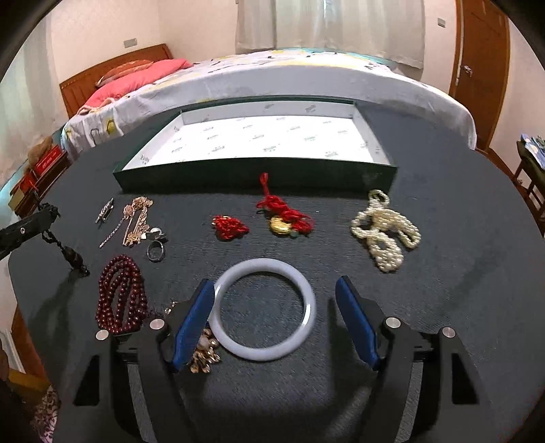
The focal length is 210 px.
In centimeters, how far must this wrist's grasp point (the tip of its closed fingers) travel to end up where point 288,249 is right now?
3.5

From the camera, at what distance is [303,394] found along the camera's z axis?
9.0 cm

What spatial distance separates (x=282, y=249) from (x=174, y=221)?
0.107 m

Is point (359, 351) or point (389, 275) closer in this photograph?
point (359, 351)

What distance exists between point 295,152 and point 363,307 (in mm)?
203

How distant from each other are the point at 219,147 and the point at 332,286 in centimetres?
23.1

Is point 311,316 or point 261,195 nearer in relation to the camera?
point 311,316

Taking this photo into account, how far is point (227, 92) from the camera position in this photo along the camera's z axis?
1.651ft

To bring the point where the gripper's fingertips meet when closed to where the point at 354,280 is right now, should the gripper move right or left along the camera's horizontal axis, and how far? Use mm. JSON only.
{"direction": "right", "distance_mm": 54}

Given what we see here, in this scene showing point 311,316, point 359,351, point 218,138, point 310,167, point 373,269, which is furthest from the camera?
point 218,138

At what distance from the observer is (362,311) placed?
8.1 centimetres

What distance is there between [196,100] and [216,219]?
574mm

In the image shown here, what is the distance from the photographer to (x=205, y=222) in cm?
17.9

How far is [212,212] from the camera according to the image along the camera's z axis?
186mm

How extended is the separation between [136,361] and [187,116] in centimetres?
40.3

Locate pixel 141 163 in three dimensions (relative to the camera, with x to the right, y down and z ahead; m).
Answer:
(-0.197, -0.095, 0.251)

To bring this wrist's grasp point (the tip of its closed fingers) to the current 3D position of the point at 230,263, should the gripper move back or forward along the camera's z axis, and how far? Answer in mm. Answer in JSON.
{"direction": "forward", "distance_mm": 21}

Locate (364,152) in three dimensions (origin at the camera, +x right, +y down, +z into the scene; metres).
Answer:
(0.114, -0.096, 0.236)

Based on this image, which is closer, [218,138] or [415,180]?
[415,180]

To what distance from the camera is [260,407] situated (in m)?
0.086

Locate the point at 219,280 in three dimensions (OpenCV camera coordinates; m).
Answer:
(-0.038, 0.036, 0.138)

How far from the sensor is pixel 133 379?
9.1 centimetres

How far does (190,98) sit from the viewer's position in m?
0.532

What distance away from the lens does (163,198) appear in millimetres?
206

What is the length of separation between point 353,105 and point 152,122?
494mm

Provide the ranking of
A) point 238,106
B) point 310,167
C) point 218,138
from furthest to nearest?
1. point 238,106
2. point 218,138
3. point 310,167

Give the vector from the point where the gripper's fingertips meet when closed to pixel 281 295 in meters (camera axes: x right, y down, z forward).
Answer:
(0.003, 0.008, 0.004)
